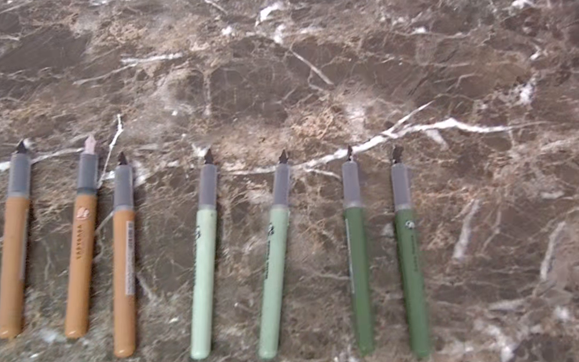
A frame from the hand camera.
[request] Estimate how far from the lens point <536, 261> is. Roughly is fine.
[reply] 21 centimetres
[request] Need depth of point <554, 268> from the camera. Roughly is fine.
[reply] 21 centimetres
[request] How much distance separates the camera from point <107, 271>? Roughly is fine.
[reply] 24 centimetres
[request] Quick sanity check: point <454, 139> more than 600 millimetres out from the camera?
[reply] no
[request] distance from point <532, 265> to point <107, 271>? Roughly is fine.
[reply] 27 centimetres
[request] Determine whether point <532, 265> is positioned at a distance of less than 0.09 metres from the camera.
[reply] no
